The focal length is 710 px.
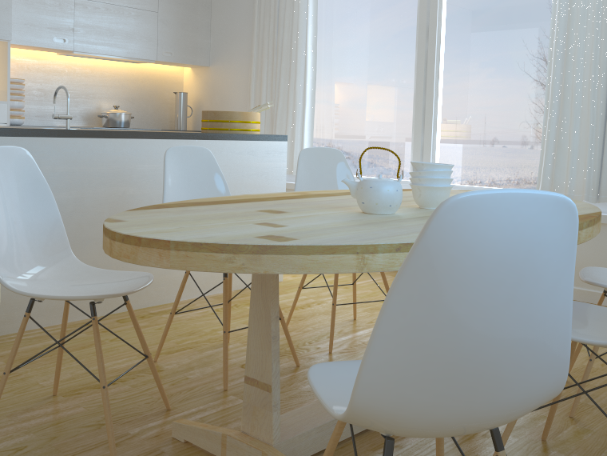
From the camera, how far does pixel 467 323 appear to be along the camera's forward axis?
117cm

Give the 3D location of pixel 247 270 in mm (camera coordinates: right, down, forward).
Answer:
(-126, 93, 1585)

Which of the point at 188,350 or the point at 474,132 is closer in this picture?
the point at 188,350

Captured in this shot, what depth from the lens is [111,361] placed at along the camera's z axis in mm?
2981

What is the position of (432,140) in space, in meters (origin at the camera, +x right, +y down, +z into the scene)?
(0.93, -0.63, 5.07)

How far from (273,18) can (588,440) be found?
4394 mm

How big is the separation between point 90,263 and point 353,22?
9.84 ft

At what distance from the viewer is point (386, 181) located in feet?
7.22

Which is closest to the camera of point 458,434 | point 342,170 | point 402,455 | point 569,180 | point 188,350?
point 458,434

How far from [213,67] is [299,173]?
10.8 ft

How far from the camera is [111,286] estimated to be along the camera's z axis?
2323mm

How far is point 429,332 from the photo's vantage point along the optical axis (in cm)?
116

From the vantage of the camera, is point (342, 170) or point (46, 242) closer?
point (46, 242)

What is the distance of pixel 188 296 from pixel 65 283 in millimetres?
1732

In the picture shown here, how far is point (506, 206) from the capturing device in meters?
1.11

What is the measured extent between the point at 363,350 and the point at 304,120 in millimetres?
2802

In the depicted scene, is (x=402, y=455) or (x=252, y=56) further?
(x=252, y=56)

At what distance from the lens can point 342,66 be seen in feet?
18.3

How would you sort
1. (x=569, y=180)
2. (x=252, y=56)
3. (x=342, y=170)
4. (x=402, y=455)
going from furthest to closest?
1. (x=252, y=56)
2. (x=569, y=180)
3. (x=342, y=170)
4. (x=402, y=455)

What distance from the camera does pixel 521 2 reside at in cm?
455

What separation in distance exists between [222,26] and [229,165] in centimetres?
264

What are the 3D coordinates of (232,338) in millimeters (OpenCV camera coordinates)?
(-331, 515, 3355)

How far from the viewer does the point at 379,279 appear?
4.81 metres
